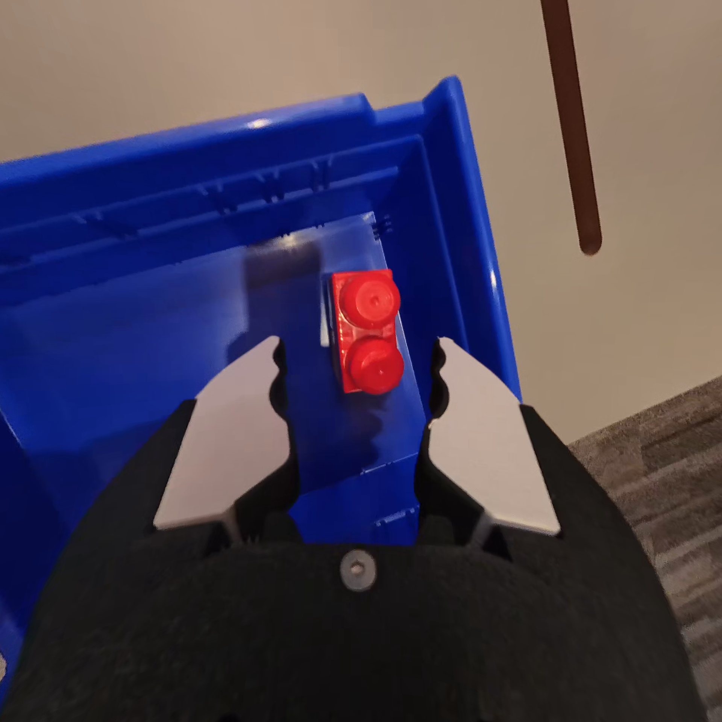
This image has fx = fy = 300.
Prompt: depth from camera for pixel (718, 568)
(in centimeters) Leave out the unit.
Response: 144.9

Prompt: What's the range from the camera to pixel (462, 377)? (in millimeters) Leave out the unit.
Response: 101

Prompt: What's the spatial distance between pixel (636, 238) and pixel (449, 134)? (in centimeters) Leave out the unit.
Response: 23.1

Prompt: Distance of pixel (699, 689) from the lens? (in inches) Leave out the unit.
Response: 63.5

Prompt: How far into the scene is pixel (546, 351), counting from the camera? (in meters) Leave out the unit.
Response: 0.250

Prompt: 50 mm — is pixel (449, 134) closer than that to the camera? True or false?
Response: false

